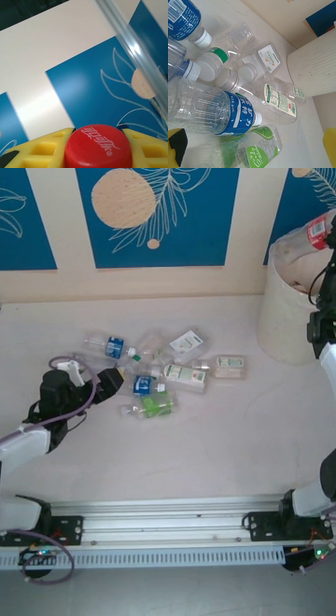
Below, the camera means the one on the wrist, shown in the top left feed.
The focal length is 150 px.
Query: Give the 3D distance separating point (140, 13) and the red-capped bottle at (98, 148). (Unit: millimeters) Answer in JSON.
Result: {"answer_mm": 387}
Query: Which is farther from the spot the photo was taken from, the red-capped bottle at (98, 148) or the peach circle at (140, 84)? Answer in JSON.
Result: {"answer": "peach circle"}
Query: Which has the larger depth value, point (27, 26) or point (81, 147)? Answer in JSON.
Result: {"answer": "point (27, 26)"}
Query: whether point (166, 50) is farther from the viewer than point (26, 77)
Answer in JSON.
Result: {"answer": false}
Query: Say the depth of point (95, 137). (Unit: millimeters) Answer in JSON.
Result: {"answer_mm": 72}
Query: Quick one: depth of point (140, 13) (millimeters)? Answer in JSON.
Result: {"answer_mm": 360}
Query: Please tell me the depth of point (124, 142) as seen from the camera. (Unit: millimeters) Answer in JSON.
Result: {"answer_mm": 70}
